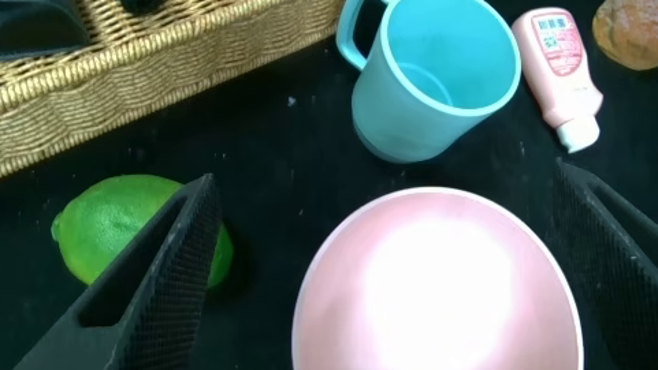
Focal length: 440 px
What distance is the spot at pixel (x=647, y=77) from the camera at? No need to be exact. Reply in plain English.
I'd estimate 15 inches.
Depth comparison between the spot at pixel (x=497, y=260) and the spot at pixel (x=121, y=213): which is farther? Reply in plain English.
The spot at pixel (x=497, y=260) is farther.
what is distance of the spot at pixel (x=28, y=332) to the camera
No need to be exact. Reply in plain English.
The spot at pixel (x=28, y=332) sits about 9 inches away.
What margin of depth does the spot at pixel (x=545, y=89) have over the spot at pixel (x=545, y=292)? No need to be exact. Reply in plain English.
That's about 4 inches.
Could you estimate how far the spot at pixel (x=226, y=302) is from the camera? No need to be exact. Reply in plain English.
Looks like 10 inches.
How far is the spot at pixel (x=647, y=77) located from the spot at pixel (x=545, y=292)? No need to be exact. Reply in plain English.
My estimate is 11 inches.
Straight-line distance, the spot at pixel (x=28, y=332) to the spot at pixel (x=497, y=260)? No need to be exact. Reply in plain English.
Around 10 inches.
